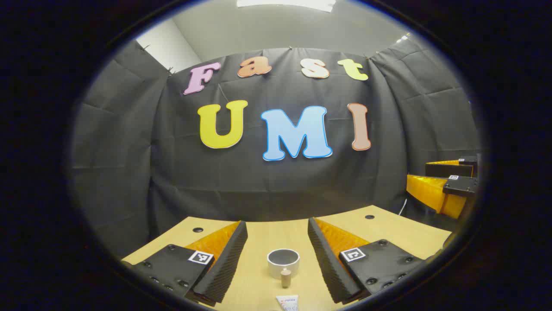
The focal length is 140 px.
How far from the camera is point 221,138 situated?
1.543 ft

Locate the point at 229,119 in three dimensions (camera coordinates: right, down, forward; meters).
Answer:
(-0.174, -0.170, 0.477)

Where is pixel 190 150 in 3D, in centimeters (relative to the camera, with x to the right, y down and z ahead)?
(-34.3, -4.1, 48.2)

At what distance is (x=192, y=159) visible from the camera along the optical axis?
483mm

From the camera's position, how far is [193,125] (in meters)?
0.478

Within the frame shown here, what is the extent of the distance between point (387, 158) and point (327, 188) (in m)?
0.344

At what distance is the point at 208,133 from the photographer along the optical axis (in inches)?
18.55

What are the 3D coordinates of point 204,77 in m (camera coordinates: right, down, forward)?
(-0.333, -0.436, 0.471)

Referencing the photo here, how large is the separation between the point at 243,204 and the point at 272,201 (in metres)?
0.110

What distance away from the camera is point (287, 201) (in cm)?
47.7

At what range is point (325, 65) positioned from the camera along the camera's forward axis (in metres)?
0.469

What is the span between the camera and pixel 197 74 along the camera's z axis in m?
0.471

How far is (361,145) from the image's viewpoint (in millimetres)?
470

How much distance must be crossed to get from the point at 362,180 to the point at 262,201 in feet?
1.353

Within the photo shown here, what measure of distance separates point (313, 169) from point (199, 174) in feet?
1.434

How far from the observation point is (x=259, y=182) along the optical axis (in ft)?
1.572

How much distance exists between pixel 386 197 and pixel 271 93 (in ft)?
2.378

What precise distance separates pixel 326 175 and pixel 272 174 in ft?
0.648
